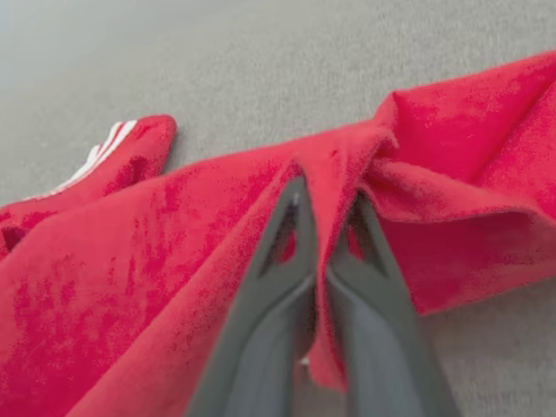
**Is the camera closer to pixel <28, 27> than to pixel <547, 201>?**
no

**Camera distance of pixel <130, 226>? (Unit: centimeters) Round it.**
22

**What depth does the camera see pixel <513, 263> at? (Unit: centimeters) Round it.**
16

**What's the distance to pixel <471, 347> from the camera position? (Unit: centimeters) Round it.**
19

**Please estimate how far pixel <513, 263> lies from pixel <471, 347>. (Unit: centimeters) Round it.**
4

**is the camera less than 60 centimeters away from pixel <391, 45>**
yes

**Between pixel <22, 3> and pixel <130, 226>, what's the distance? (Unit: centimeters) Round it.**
78

